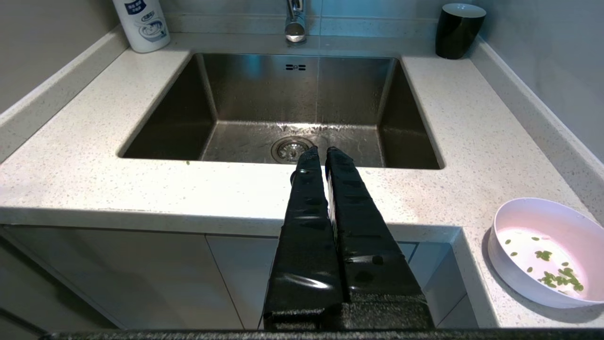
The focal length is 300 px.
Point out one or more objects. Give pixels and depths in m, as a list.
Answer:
- steel sink (406, 123): 0.619 m
- bowl (548, 250): 0.339 m
- desk (472, 128): 0.502 m

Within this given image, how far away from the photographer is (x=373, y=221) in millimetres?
93

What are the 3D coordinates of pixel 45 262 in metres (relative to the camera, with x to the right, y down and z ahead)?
(-0.447, 0.156, 0.527)

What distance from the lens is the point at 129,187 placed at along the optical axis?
0.407m

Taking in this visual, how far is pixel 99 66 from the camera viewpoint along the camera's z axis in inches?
24.54

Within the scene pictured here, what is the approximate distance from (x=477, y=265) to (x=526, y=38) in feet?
1.440

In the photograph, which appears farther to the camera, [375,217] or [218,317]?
[218,317]

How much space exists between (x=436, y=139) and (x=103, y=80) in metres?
0.641

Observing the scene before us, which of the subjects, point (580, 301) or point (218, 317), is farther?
point (218, 317)

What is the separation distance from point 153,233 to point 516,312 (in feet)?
1.434

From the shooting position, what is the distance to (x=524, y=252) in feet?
1.105

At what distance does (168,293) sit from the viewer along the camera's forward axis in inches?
22.97

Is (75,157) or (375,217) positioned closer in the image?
(375,217)

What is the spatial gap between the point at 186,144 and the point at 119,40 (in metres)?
0.281

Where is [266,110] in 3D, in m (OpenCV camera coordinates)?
(-0.095, -0.168, 0.821)

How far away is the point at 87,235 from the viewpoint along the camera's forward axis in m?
0.436

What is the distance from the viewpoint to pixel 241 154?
764 millimetres

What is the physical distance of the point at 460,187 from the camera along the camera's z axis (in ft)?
1.349
